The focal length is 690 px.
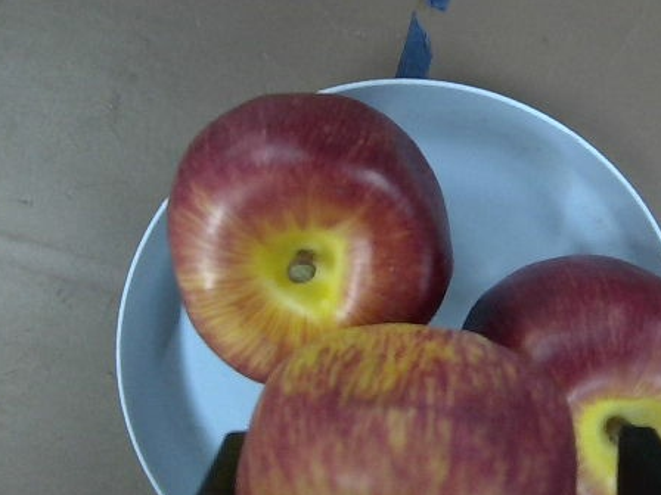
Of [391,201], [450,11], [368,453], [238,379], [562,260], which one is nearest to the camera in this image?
[368,453]

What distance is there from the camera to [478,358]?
0.132m

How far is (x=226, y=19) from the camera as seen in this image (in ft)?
0.729

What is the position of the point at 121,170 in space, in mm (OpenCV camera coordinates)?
(-70, -26, 236)

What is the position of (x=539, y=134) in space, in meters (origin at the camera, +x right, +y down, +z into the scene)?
(0.064, -0.035, 0.206)

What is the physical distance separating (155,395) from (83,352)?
34 mm

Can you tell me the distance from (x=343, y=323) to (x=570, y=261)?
69 millimetres

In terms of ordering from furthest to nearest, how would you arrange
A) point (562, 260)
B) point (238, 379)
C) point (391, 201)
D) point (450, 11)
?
point (238, 379), point (450, 11), point (562, 260), point (391, 201)

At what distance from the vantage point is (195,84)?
228 millimetres

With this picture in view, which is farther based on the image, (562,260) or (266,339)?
(562,260)

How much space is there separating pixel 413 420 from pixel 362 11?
14.4 cm

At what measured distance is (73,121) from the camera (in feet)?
0.768

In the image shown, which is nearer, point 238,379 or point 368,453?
point 368,453

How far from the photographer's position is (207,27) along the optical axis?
223 millimetres

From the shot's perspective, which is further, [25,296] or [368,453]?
[25,296]

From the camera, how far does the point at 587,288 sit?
172 millimetres

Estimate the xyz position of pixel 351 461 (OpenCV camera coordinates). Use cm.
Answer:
(0.4, 3.6, 11.9)

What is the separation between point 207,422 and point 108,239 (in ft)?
0.234

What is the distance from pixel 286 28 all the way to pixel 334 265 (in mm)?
97

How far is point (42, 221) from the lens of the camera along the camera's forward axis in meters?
0.243

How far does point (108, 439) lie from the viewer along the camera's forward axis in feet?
0.845

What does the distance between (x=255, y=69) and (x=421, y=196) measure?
90 mm

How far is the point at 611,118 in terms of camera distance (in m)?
0.217
